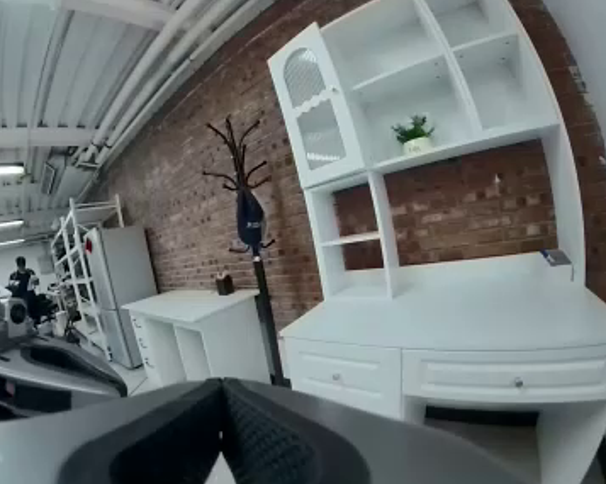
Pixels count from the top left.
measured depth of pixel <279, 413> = 3.0 inches
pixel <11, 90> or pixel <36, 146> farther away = pixel <36, 146>
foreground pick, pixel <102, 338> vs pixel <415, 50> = pixel <415, 50>
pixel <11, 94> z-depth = 46.6 inches
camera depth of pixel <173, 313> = 56.1 inches
